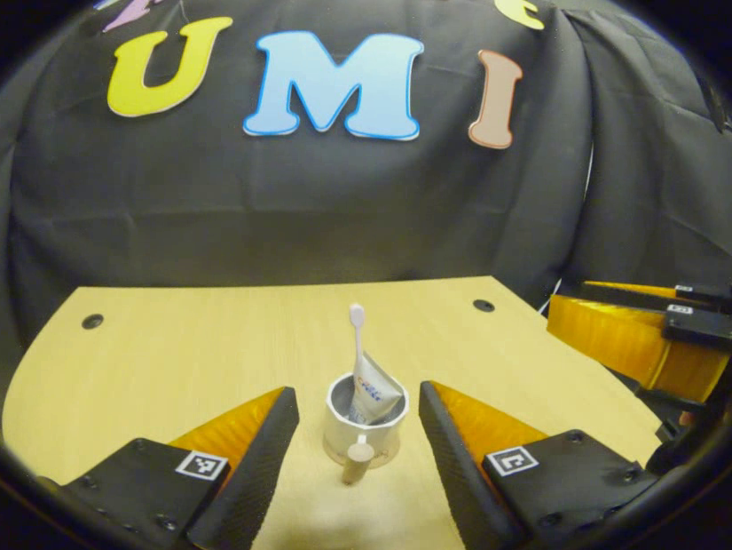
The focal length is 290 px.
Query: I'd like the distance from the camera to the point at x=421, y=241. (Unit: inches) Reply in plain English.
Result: Seen from the camera, the point at x=421, y=241 lies at a depth of 26.5 in.
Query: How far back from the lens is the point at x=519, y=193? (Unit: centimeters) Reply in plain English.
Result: In camera coordinates, the point at x=519, y=193 has a depth of 60.0 cm.
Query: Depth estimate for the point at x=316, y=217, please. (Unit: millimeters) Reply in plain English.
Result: Measured from the camera, the point at x=316, y=217 is 590 mm away.
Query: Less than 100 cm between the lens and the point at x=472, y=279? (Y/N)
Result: Y.
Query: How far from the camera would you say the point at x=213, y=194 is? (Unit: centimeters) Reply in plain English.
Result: The point at x=213, y=194 is at a depth of 51.1 cm.
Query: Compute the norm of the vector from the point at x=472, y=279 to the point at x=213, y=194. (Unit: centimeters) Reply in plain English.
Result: distance from the point at x=472, y=279 to the point at x=213, y=194 is roughly 68.1 cm
